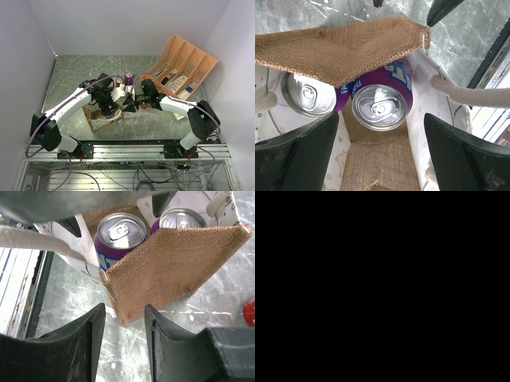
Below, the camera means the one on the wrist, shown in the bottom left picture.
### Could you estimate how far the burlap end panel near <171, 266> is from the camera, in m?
0.175 metres

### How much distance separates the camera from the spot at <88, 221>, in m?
0.299 metres

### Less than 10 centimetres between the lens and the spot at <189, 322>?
no

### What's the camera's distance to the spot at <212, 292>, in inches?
10.3 inches

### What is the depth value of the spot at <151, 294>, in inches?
8.9 inches

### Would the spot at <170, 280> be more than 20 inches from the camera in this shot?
no

